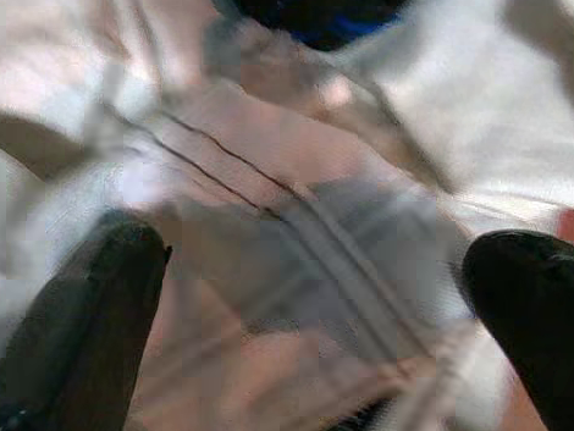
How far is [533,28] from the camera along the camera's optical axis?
0.515ft

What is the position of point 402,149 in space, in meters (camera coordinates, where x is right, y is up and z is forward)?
(0.039, 0.022, 0.169)

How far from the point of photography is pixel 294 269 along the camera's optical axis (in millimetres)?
112

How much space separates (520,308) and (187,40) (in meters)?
0.144

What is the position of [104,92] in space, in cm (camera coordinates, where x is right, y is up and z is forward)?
(-6.0, 4.0, 16.1)

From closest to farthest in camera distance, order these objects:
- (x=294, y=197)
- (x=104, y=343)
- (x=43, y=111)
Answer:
(x=104, y=343), (x=294, y=197), (x=43, y=111)

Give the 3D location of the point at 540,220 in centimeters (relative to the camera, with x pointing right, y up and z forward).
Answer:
(7.8, -0.1, 15.3)

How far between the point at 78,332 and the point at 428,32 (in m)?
0.149

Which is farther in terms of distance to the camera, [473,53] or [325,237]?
[473,53]

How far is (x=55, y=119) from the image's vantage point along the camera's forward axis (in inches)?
5.91

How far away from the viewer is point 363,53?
17.4 cm

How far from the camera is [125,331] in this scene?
76mm

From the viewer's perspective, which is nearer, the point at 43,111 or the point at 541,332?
the point at 541,332

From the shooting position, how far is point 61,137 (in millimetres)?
148

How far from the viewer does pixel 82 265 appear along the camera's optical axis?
7.8cm

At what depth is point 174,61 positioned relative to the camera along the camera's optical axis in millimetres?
175

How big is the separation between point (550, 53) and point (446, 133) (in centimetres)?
3.9

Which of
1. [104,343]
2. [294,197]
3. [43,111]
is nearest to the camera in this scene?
[104,343]

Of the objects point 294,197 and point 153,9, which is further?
point 153,9

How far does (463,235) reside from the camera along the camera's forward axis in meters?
0.130

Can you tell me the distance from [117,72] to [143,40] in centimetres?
1.6

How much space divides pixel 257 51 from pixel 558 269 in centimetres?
13.0

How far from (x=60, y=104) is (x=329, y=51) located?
0.091 m
